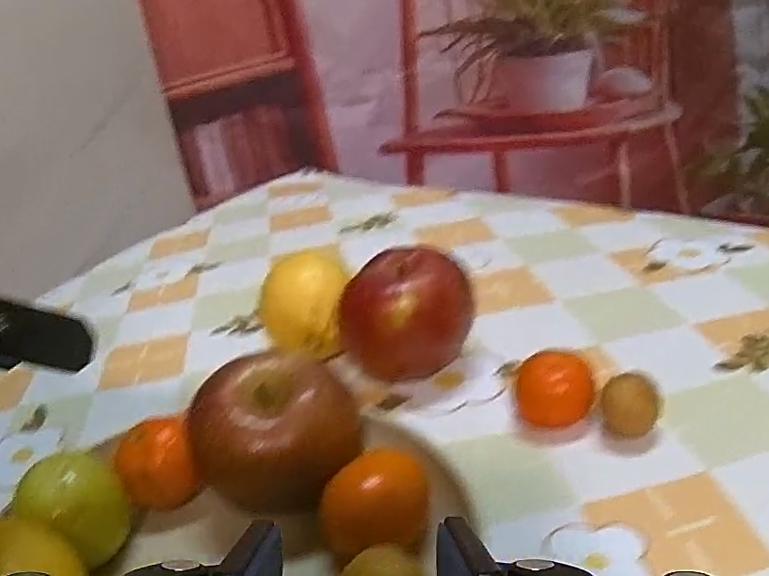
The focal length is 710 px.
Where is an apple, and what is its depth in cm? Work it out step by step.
Location: (407, 312)
Opposite edges: (340, 319), (473, 308)
Size in the image = √((473 - 340)² + (319 - 308)²) = 133 px
Physical size ≈ 6.3 cm
Depth = focal length × physical size / size in the image = 710 × 6.3 / 133 = 33.6 cm
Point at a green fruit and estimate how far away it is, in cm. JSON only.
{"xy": [72, 490], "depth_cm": 24.5}
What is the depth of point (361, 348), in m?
0.331
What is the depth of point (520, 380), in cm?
29.8
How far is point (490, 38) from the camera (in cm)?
88.1
